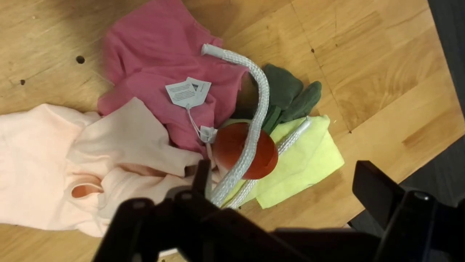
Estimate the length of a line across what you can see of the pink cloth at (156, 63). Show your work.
Actual size ≈ 17.5 cm
Opposite edges: (103, 41), (236, 98)
Size in the image = sqrt((236 - 103)^2 + (98 - 41)^2) = 145 px
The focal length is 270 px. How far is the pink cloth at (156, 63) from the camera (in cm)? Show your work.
Distance from the camera = focal length * actual size / size in the image = 270 * 17.5 / 145 = 32.6 cm
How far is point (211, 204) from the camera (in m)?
0.11
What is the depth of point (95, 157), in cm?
29.5
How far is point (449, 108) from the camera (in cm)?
50.0
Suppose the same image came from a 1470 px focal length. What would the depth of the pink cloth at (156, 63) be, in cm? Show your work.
Distance from the camera = focal length * actual size / size in the image = 1470 * 17.5 / 145 = 177.4 cm
